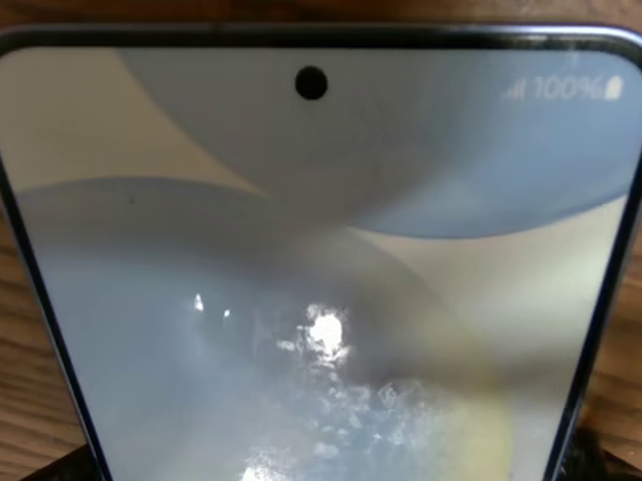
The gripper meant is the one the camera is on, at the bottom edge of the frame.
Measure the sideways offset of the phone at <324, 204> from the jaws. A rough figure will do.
Roughly 2 mm to the left for the phone at <324, 204>.
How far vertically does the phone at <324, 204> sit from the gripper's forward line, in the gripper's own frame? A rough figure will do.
Jog 53 mm up.
